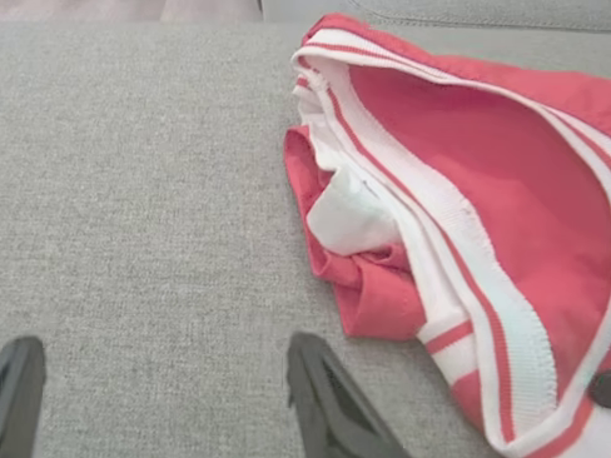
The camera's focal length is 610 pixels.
* **camera distance difference the spot at pixel (298, 9) vs the garment seen at (564, 203):** 0.676m
* **measured depth of the spot at pixel (284, 90):** 0.314m
* **the spot at pixel (297, 280) depth:** 0.200m
* **the spot at pixel (457, 294) distance from lens:** 0.177m
